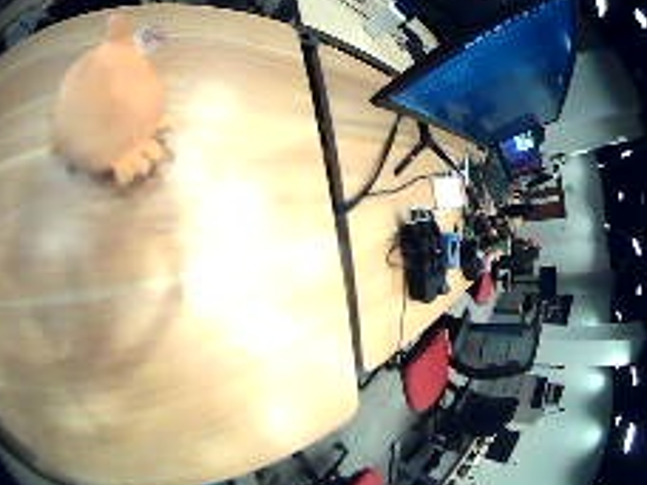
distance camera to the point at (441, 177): 63 cm
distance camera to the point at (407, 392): 92 cm
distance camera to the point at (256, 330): 24 cm
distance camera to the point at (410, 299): 50 cm
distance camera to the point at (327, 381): 30 cm
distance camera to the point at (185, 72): 18 cm
